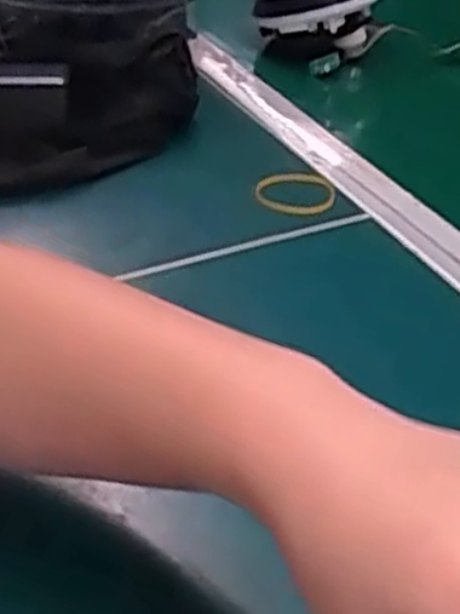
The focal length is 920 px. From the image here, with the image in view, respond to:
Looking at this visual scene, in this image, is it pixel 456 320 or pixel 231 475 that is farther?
pixel 456 320

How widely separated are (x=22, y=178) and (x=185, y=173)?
0.11 meters

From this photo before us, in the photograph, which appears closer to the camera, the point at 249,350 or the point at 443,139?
the point at 249,350

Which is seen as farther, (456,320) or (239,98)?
(239,98)

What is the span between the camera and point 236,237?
60.2cm

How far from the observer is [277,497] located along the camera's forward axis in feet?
0.90

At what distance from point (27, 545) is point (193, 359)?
0.438 ft

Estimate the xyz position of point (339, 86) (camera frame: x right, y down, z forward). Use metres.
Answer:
(0.103, -0.208, 0.849)

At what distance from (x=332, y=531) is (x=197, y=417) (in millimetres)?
66

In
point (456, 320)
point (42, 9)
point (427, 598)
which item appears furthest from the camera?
point (42, 9)

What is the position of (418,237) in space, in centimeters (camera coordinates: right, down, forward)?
(12.0, -4.4, 58.1)

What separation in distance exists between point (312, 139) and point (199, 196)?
0.407 ft

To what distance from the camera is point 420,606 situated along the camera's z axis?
0.24 m

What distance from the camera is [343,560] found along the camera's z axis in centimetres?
25.7

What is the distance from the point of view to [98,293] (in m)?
0.35

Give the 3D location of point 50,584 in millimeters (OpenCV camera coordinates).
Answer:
(-70, 107, 382)

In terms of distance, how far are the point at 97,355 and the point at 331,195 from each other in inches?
12.50

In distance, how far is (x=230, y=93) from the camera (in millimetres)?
783

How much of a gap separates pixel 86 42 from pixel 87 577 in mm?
470

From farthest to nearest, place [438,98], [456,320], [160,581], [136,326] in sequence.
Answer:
[438,98] > [456,320] > [160,581] > [136,326]

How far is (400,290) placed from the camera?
538mm

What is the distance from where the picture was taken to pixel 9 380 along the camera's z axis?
0.35 metres

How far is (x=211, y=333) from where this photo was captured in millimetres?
325
